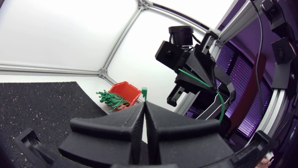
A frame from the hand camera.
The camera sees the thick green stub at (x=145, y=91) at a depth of 4.3 inches.
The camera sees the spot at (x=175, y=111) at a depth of 28.5 inches.
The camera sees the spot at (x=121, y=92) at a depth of 29.2 inches.
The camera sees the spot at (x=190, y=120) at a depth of 1.8 inches.
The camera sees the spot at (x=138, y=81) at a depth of 33.3 inches.
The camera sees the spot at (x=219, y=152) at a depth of 1.0 inches.
